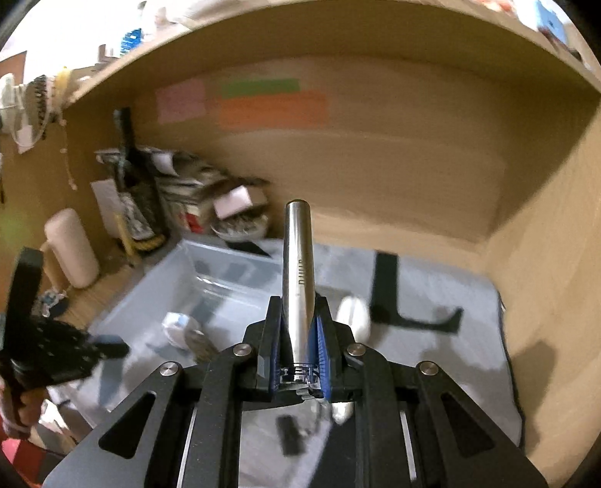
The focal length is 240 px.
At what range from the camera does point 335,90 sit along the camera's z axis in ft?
1.021

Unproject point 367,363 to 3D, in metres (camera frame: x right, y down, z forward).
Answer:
(0.023, 0.040, 0.070)

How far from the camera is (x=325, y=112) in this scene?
0.338 metres

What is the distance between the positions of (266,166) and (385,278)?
284 mm

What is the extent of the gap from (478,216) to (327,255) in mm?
286

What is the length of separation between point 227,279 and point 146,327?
0.132 m

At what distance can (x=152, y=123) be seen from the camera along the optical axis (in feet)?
1.413

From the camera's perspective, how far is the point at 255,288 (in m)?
0.308

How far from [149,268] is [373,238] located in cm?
41.0

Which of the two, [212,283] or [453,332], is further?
[212,283]

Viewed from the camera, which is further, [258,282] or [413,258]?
[413,258]

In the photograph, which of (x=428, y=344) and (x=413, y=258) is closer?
(x=428, y=344)

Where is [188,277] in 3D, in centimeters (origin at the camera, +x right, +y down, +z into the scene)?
(-16.4, 5.0, 31.8)

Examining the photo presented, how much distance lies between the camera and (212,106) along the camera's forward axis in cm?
37.9

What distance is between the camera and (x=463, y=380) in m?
0.193

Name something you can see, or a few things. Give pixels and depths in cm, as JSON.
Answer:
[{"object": "silver tube", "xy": [297, 269], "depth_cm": 11.7}, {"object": "small black stick", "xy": [288, 433], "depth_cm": 16.9}]

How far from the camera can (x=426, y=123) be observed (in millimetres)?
293

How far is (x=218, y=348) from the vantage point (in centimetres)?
24.9
